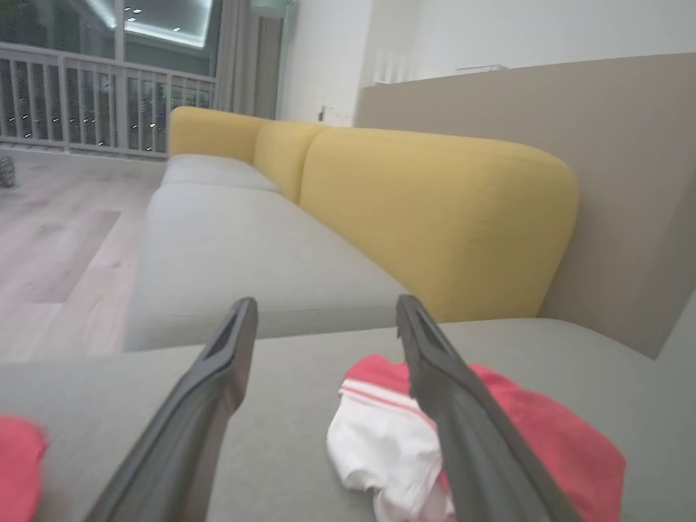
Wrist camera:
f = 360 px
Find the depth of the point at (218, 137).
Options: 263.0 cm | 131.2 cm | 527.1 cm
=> 263.0 cm
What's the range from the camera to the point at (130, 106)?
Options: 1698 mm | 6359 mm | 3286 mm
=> 3286 mm
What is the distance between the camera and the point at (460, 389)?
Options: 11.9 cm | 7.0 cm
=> 7.0 cm
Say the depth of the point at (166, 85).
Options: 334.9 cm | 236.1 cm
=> 334.9 cm
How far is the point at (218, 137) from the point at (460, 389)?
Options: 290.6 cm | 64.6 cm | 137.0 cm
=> 290.6 cm
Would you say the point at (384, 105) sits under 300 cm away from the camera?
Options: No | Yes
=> Yes
